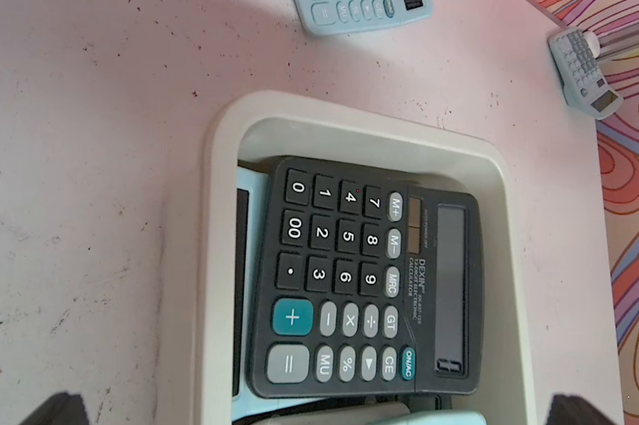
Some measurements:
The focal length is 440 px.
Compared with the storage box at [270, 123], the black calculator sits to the right in the photo.
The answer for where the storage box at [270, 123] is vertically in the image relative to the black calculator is up.
